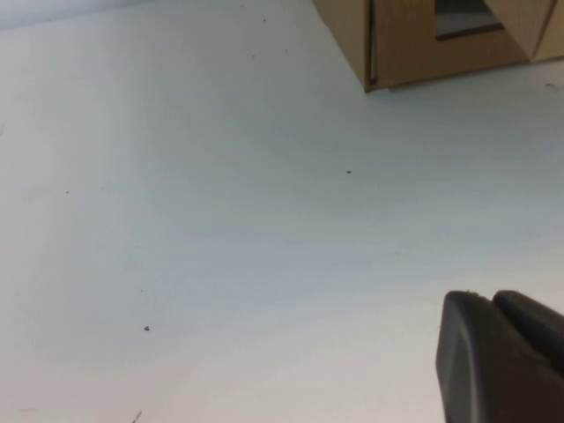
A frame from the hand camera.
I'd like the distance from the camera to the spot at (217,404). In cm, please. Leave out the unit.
25.0
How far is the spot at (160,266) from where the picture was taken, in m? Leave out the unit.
0.321
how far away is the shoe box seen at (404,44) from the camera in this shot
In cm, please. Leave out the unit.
41.1
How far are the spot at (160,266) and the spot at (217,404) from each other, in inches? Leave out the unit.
4.0
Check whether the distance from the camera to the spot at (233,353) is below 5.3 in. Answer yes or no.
No.
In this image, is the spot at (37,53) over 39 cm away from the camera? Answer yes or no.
Yes.
